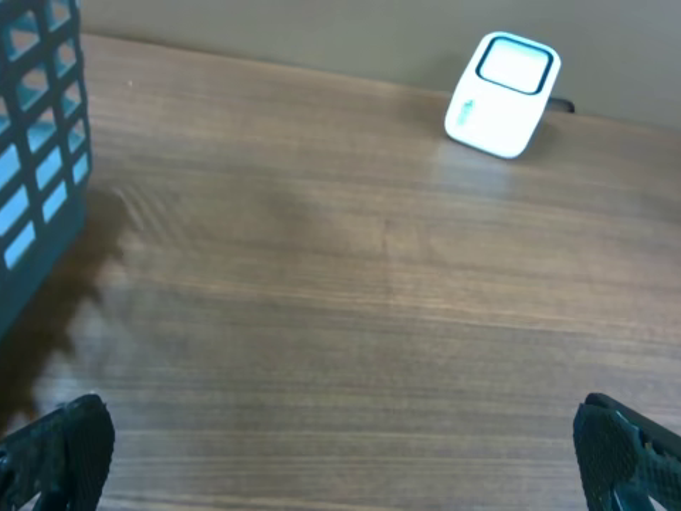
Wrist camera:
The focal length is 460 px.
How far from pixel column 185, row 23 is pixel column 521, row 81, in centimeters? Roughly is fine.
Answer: Around 39 cm
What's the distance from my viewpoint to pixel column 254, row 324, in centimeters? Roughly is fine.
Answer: Around 29 cm
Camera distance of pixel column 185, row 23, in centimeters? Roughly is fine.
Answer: Around 55 cm
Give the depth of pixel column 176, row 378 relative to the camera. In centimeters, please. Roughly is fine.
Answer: Around 25 cm
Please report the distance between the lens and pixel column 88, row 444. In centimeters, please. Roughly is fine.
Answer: Around 9 cm
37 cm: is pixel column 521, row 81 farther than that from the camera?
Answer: Yes
